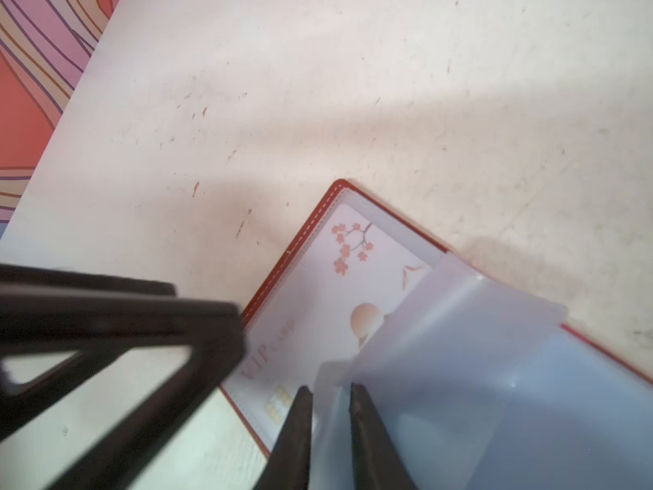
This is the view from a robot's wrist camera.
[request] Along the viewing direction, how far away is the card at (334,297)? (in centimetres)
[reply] approx. 11.0 cm
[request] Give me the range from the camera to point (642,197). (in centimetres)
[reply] approx. 8.4 cm
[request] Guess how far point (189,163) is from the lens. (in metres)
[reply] approx. 0.198 m
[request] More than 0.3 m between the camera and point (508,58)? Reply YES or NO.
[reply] NO
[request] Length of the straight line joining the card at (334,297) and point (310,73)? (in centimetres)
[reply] approx. 13.2 cm
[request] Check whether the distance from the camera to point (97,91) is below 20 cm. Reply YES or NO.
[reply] NO
